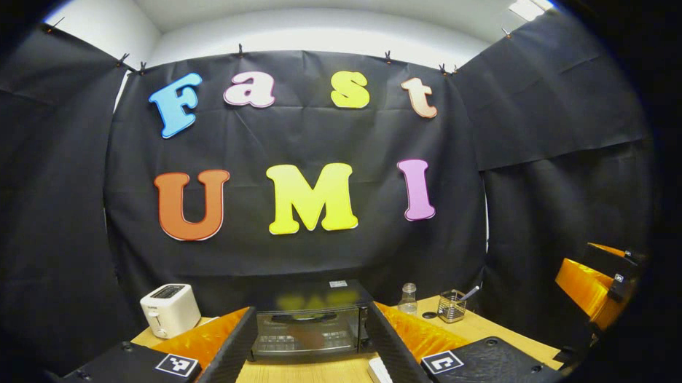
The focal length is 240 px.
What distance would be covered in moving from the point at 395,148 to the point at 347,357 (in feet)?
2.871

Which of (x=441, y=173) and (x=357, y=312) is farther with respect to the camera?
(x=441, y=173)

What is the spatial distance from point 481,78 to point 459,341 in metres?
1.435

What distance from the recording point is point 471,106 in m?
1.103

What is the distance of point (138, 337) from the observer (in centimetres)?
35.3

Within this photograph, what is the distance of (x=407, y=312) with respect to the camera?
1.717 feet

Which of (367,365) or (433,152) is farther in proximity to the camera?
(433,152)

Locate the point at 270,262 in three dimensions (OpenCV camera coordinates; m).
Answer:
(-0.243, 0.282, 0.753)

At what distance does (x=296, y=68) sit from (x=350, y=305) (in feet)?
3.473

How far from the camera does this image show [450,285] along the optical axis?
91.7cm

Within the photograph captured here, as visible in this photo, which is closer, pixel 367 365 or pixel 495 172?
pixel 367 365

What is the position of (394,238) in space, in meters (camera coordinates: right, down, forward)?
(0.212, 0.204, 0.876)

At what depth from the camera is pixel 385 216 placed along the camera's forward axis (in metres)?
0.882

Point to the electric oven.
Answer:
(310,325)

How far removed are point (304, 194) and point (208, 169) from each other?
38.1 cm

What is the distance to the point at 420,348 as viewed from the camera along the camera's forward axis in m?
0.078

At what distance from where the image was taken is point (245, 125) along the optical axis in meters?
0.833

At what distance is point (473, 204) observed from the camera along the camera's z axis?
1000 millimetres
